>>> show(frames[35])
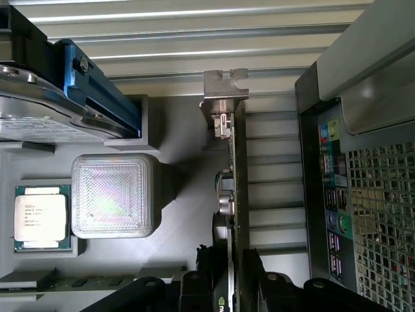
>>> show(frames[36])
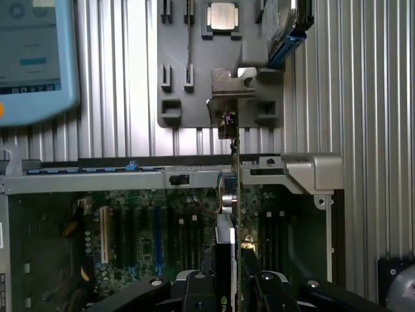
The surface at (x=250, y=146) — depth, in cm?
42.8 cm

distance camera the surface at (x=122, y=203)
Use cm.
40.3 cm

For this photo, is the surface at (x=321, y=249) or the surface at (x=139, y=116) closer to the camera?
the surface at (x=321, y=249)

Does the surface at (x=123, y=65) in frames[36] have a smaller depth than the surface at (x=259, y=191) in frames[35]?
no

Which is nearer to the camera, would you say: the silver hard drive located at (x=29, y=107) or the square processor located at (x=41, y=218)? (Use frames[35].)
the silver hard drive

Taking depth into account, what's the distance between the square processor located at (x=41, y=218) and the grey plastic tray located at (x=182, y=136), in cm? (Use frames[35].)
13.5 cm

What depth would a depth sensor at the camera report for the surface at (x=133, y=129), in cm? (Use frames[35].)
18.6 cm

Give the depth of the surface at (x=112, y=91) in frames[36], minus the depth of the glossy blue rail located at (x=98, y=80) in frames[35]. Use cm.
29.8 cm

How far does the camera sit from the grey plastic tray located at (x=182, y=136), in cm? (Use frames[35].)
22.8 cm

